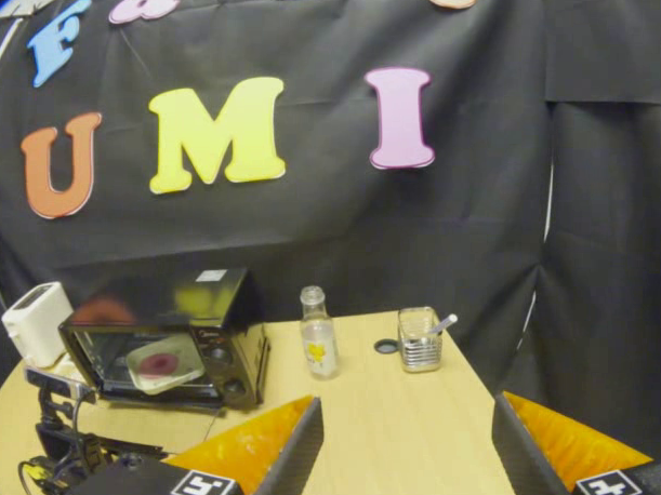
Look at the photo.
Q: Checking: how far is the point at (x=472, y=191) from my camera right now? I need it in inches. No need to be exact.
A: 34 in
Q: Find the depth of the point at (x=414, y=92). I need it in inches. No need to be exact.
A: 31 in
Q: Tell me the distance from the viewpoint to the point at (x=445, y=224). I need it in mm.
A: 873 mm
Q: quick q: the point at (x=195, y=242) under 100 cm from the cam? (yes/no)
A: yes
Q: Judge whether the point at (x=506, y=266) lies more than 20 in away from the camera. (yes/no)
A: yes
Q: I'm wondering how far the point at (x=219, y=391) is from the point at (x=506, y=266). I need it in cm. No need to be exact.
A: 83 cm
